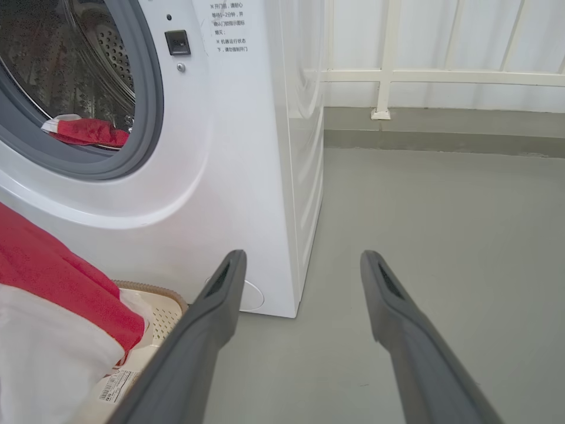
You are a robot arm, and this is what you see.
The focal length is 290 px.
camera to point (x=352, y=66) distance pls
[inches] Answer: 46.4 inches
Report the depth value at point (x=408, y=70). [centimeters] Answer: 111.7 centimeters
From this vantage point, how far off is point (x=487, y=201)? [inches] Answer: 32.4 inches
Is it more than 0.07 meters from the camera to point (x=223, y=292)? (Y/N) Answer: Y
